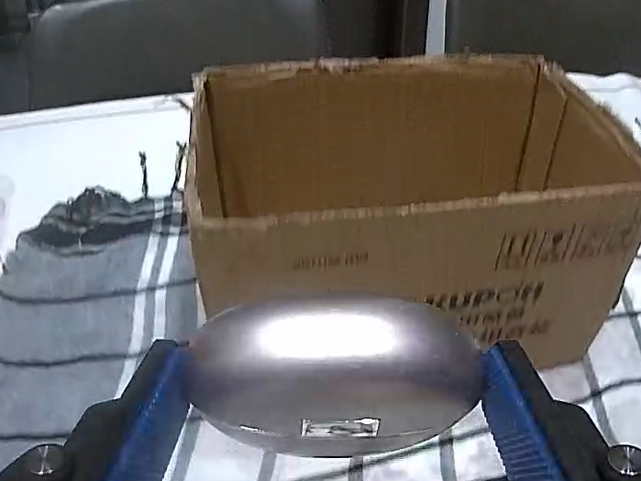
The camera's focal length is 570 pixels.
Imagine arms parked at each side of the frame. Which arm, left or right, would need to stretch more to reach the cardboard box near column 466, row 151?
left
If this photo were rotated 360 degrees, which side would the cardboard box near column 466, row 151 be on, right or left?
right
